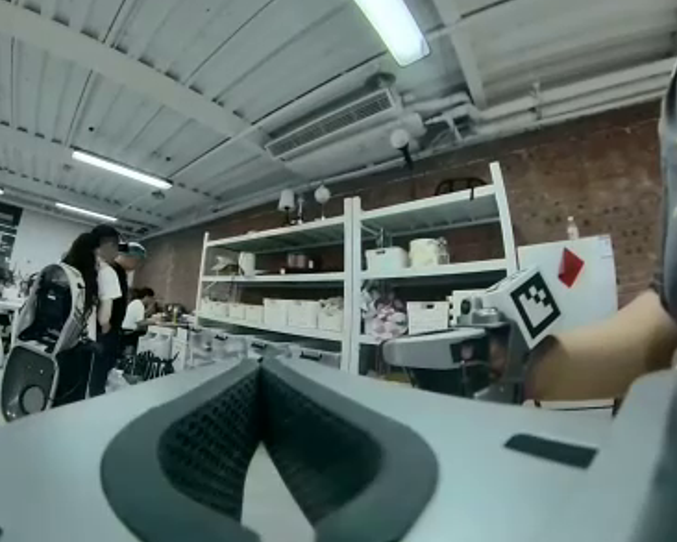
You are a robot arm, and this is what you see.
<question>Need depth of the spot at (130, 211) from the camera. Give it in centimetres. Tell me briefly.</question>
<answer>Looking through the camera, the spot at (130, 211) is about 418.3 centimetres away.</answer>
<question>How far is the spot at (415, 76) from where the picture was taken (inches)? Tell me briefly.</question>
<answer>The spot at (415, 76) appears at a camera distance of 75.3 inches.</answer>
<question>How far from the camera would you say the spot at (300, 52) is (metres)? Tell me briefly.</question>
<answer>Along the camera's viewing axis, the spot at (300, 52) is 1.602 metres out.</answer>
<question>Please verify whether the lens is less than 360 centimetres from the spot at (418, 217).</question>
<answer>Yes</answer>
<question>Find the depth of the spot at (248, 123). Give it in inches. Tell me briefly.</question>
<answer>Along the camera's viewing axis, the spot at (248, 123) is 91.9 inches out.</answer>
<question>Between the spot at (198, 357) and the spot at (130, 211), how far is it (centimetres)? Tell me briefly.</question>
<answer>Going straight from the spot at (130, 211) to the spot at (198, 357) covers 353.3 centimetres.</answer>
